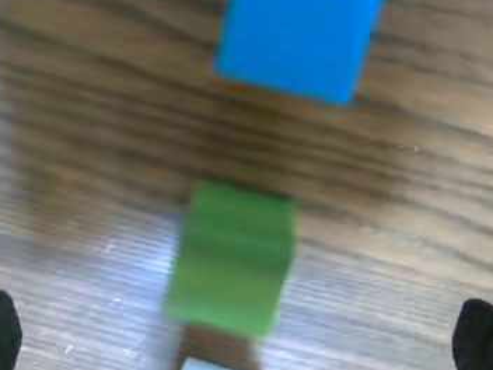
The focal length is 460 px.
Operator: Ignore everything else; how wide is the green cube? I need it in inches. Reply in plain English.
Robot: roughly 1 inch
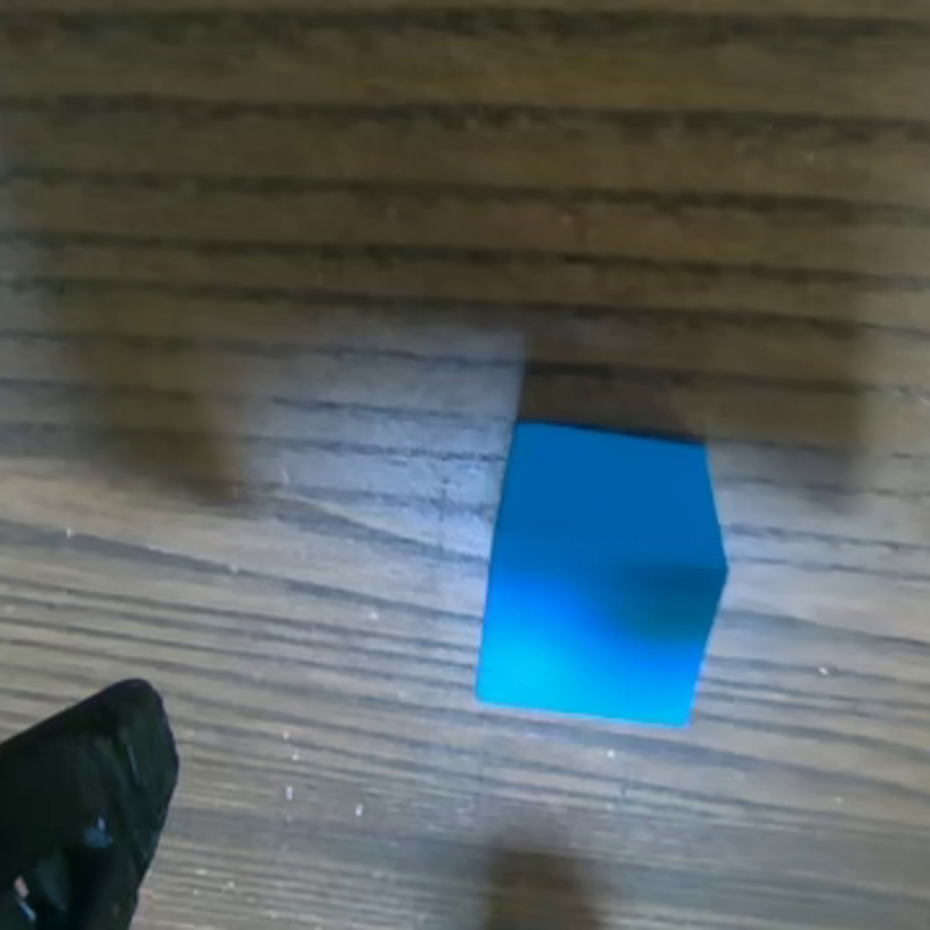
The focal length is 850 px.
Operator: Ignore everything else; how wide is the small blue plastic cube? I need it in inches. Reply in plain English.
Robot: roughly 1 inch
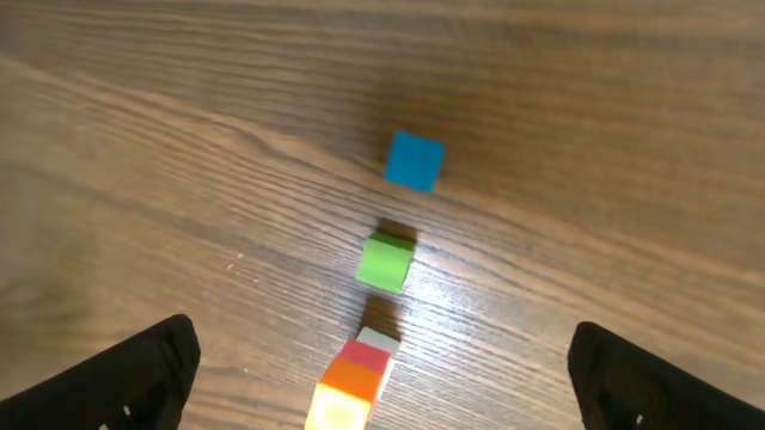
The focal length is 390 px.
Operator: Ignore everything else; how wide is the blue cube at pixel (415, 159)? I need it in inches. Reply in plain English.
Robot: roughly 1 inch
